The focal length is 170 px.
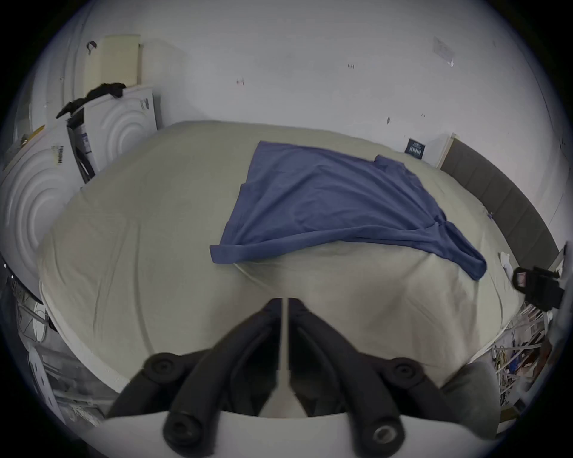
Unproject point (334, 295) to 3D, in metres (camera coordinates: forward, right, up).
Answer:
(0.205, 0.062, -0.087)

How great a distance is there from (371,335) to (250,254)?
191 mm

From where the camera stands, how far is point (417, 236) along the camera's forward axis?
284 mm

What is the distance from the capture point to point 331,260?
24.5 centimetres

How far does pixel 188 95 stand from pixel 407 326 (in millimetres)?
1464

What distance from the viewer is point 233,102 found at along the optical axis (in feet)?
2.748

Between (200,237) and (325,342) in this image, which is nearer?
(325,342)

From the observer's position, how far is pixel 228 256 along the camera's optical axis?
8.35 inches

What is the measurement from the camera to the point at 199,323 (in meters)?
0.160

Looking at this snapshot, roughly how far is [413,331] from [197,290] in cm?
30.3

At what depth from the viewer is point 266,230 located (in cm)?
26.6

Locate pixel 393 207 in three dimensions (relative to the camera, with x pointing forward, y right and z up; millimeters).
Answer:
(354, 257, 55)

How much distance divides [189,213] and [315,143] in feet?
1.863

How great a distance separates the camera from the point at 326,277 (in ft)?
0.734

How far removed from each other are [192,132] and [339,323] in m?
0.909

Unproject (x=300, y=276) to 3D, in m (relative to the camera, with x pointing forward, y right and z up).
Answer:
(0.221, 0.018, -0.063)

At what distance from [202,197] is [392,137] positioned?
1.246m

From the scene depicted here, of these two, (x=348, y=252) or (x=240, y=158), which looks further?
(x=240, y=158)

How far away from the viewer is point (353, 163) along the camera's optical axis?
47.4 centimetres

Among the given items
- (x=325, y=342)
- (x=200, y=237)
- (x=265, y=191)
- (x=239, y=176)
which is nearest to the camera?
(x=325, y=342)

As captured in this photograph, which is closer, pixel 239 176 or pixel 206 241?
pixel 206 241

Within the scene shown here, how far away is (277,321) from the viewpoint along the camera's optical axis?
8.7cm

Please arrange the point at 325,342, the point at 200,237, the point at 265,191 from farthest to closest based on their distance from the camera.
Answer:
the point at 265,191
the point at 200,237
the point at 325,342
